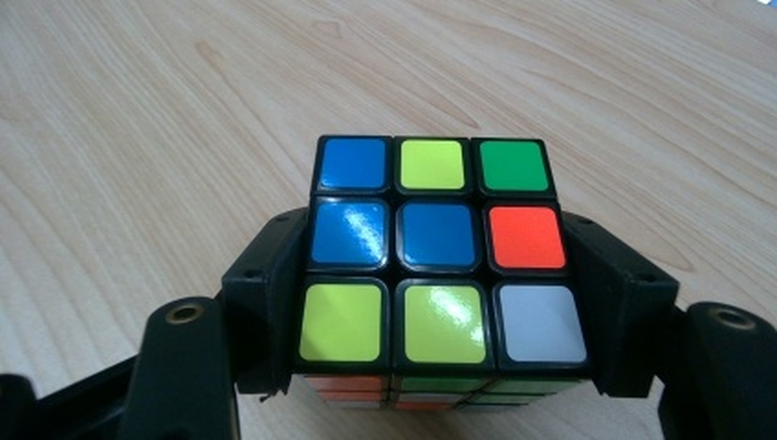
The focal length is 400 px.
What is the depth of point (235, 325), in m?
0.065
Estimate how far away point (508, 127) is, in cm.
17.9
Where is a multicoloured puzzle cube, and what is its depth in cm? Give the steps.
Location: (440, 321)
Opposite edges: (306, 271), (570, 275)
Size in the image = √((570 - 306)² + (275 - 271)²) = 264 px
Actual size ≈ 4.8 cm
Distance = focal length × actual size / size in the image = 400 × 4.8 / 264 = 7.3 cm
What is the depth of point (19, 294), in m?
0.140
